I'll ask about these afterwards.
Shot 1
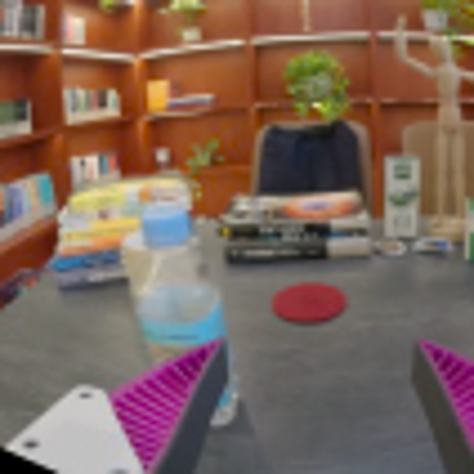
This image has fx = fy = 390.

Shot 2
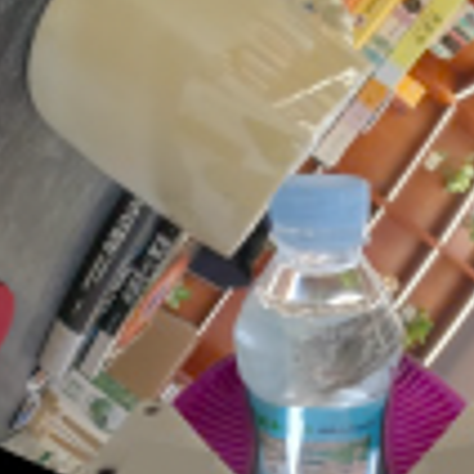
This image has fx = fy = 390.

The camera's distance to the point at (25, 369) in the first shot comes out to 0.35 m.
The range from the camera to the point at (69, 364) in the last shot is 0.31 m.
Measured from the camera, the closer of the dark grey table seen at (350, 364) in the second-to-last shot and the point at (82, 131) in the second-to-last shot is the dark grey table seen at (350, 364) in the second-to-last shot.
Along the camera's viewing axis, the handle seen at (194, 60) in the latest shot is 0.09 m out.
